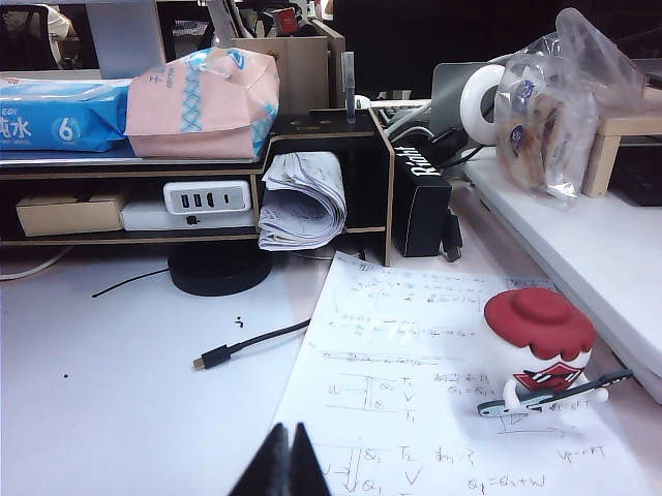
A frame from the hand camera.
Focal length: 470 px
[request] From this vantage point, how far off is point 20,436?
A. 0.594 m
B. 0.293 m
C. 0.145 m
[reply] B
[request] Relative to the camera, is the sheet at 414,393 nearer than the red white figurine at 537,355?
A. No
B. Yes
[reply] A
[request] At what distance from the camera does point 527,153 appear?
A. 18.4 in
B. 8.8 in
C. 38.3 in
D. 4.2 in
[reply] A
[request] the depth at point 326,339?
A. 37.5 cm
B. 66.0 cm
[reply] A
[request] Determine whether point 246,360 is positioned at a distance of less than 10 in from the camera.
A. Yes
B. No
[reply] B
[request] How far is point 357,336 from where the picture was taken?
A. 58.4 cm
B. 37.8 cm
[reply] B
